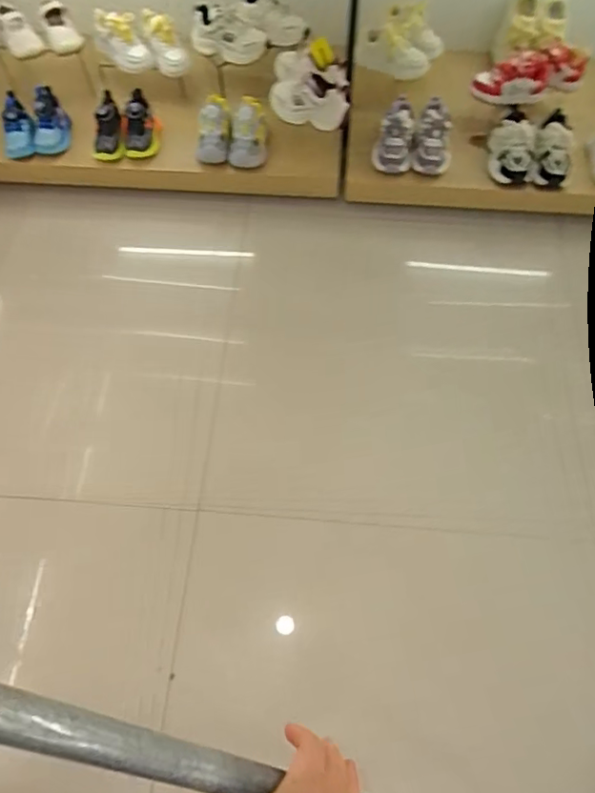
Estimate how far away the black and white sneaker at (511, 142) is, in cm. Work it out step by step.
Opposite edges: (514, 107), (505, 186)
Actual size across the view ~ 18.7 cm
Size in pixels = sqrt((514 - 505)**2 + (186 - 107)**2) = 80 px
Focal length ~ 550 px
Distance from the camera = focal length * actual size / size in pixels = 550 * 18.7 / 80 = 128.6 cm
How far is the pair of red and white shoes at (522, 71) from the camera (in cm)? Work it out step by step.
Opposite edges: (472, 95), (588, 56)
Actual size across the view ~ 28.8 cm
Size in pixels = sqrt((588 - 472)**2 + (95 - 56)**2) = 122 px
Distance from the camera = focal length * actual size / size in pixels = 550 * 28.8 / 122 = 129.8 cm
